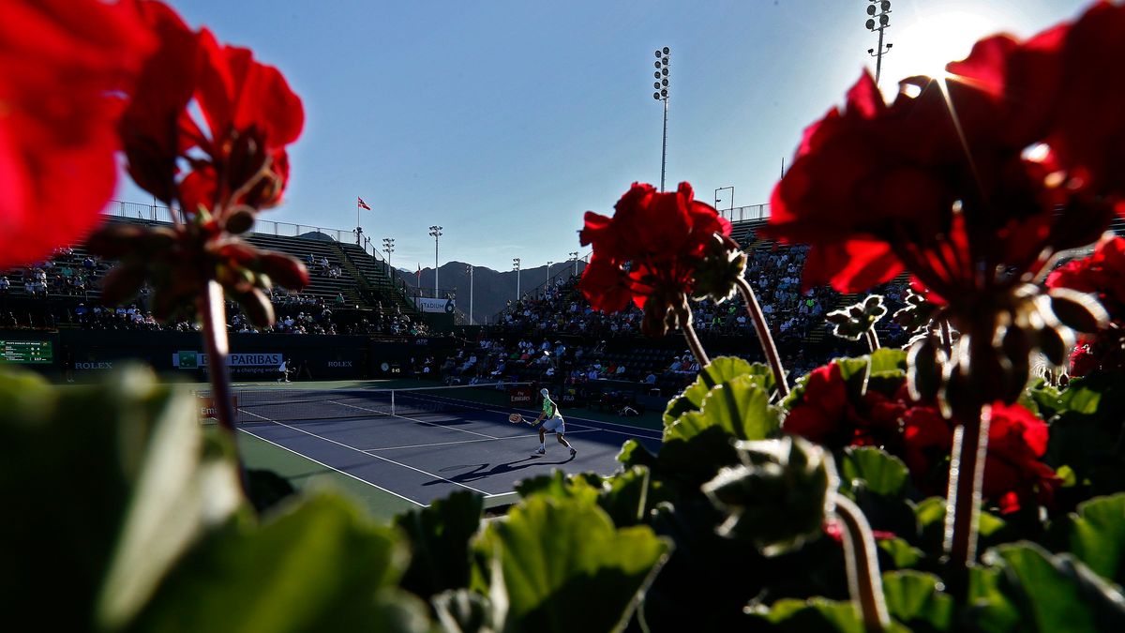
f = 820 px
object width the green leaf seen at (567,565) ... 71 mm.
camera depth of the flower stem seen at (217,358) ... 338 mm.
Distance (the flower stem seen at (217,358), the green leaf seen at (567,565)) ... 168 mm.
